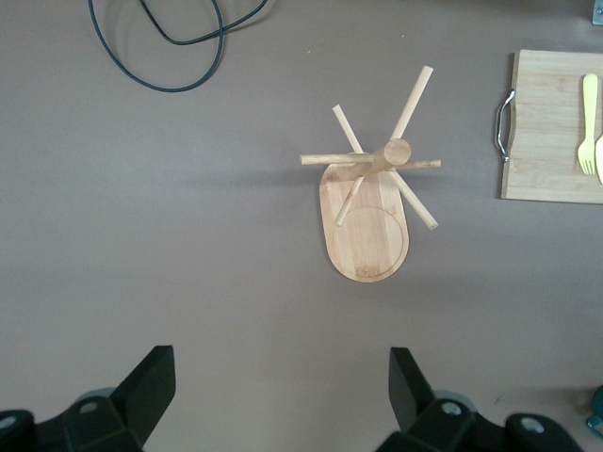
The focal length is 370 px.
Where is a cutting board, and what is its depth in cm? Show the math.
Position in the image: (541, 171)
Edges: (551, 201), (559, 52)
Span in the image = sqrt((559 - 551)^2 + (201 - 52)^2) = 149 px
Physical span: about 23.7 cm
Depth = focal length * physical span / span in the image = 370 * 23.7 / 149 = 58.9 cm
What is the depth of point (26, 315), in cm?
63.3
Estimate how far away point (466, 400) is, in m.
0.647
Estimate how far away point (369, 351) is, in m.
0.640
